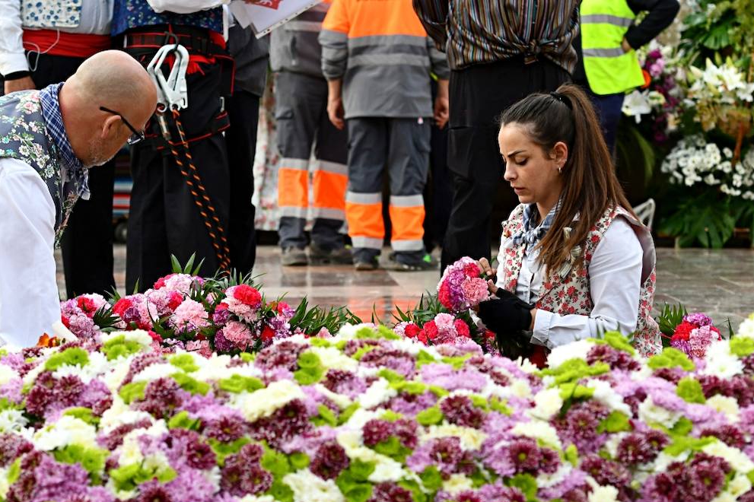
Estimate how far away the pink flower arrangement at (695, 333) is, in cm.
965.6
